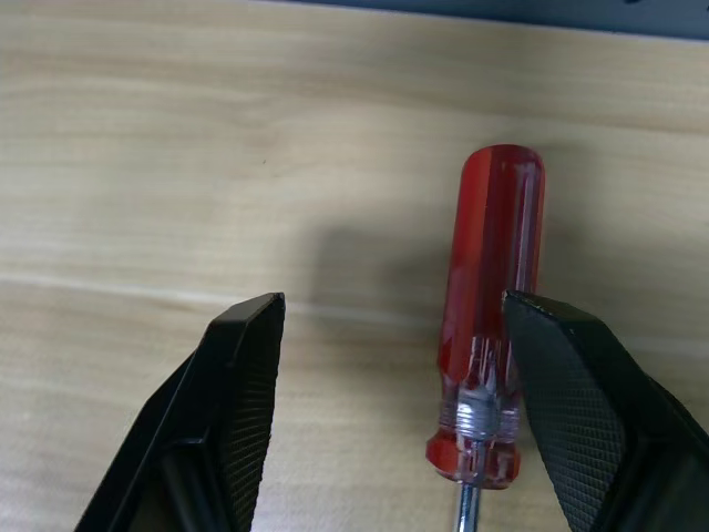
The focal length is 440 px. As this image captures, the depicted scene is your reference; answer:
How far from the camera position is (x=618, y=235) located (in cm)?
12.4

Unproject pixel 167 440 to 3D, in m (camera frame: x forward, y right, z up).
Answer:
(0.061, -0.026, -0.024)

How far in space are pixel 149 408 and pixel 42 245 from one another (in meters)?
0.101

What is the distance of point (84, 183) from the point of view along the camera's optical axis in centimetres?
13.9

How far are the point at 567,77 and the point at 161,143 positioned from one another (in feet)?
0.431

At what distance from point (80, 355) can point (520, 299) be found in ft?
0.401

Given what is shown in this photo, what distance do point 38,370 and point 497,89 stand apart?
16.3 cm

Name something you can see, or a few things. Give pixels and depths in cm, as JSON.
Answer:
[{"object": "red-handled screwdriver", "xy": [487, 334], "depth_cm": 10.5}]

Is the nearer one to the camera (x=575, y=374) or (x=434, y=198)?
(x=575, y=374)

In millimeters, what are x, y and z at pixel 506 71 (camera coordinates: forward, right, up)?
(138, 49, 63)

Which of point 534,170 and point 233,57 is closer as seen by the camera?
point 534,170

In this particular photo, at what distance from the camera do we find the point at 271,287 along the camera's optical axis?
0.128 m

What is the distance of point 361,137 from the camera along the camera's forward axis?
5.37 inches

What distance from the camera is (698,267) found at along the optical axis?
0.397 ft

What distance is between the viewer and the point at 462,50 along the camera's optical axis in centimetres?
14.0

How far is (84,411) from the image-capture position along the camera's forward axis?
124mm

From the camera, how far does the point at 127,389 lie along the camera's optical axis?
0.125 meters
